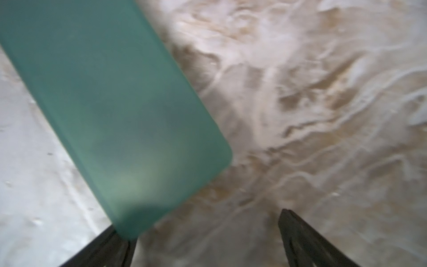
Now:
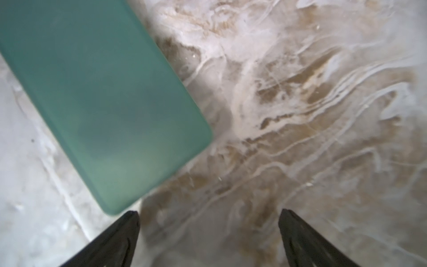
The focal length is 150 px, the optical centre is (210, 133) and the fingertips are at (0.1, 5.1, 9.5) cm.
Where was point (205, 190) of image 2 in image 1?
[227, 202]
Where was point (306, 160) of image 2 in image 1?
[331, 168]
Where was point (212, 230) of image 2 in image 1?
[235, 243]
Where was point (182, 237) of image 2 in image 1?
[205, 251]
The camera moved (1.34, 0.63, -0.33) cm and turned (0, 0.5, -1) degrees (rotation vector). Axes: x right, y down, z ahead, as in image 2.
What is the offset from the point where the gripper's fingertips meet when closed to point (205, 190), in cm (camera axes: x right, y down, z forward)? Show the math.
Same point in image 1: (227, 202)
Lens distortion: small
With the camera's turn undone = (227, 202) rotated by (0, -0.5, 1) degrees = (224, 202)
Disparity in x = 224 − 205 = 19 px
Pixels from centre = 224 − 210 = 14 px
Depth = (focal length × move right − pixels from centre × move ahead) / disparity = (150 × 1.34 − 14 × (-0.33)) / 19 = (201 − (-4.62)) / 19 = 205.62 / 19 = 10.8 cm
Right of the camera ≈ -0.4 cm
Down from the camera ≈ 3.8 cm
From the fingertips = (right, down, depth) − fingertips = (-0.4, 3.8, 10.8) − (0.1, 5.1, 9.5) = (-0.5, -1.3, 1.3) cm
Between the fingers? no
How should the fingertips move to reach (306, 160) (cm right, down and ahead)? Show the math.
Same point in image 1: (331, 168)
Lens distortion: small
With the camera's turn undone = (331, 168) rotated by (0, -0.5, 1) degrees = (328, 170)
Disparity in x = 328 − 306 = 22 px
Pixels from centre = 328 − 210 = 118 px
Depth = (focal length × move right − pixels from centre × move ahead) / disparity = (150 × 1.34 − 118 × (-0.33)) / 22 = (201 − (-38.94)) / 22 = 239.94 / 22 = 10.9 cm
Right of the camera ≈ 7.0 cm
Down from the camera ≈ 1.8 cm
From the fingertips = (right, down, depth) − fingertips = (7.0, 1.8, 10.9) − (0.1, 5.1, 9.5) = (6.9, -3.3, 1.4) cm
Between the fingers? no
